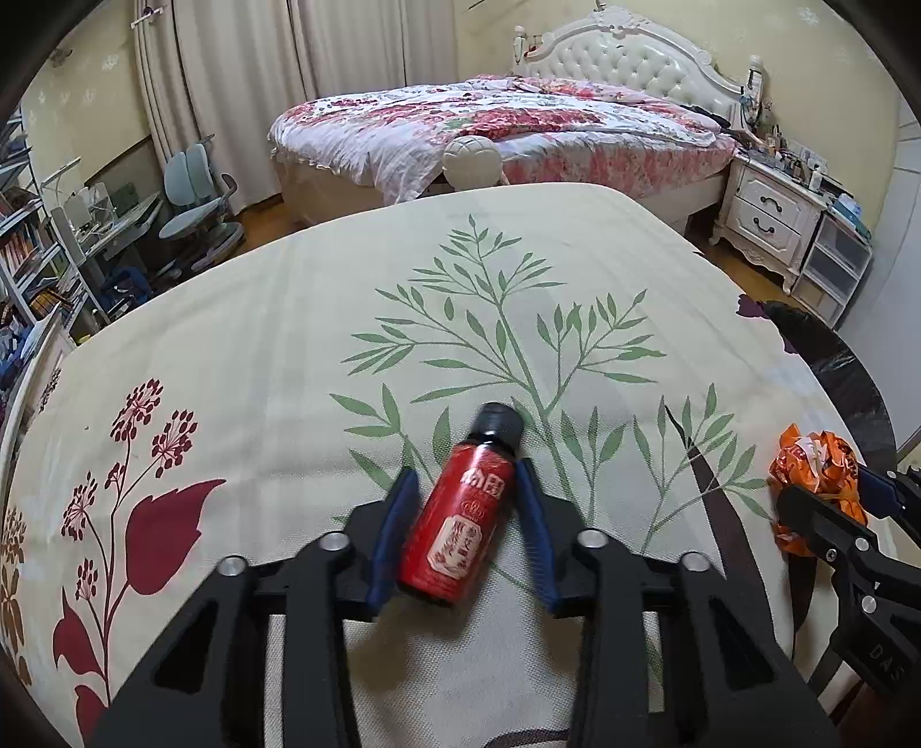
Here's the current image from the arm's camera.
Please work out how wide the small red bottle at (455,526) is.
22 mm
How far is the small red bottle at (455,526) from where the picture was taken?
98 mm
